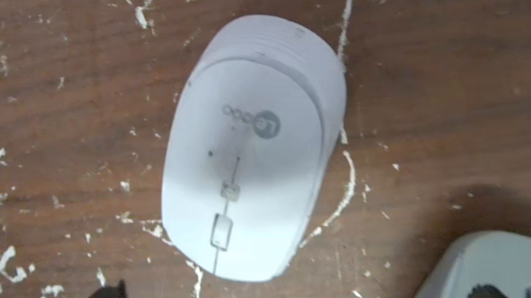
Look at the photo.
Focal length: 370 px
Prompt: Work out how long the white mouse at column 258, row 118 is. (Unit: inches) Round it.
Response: Somewhere around 4 in.

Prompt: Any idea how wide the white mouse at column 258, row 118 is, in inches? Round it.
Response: Approximately 2 in.

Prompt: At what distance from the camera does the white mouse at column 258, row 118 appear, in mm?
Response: 125 mm.

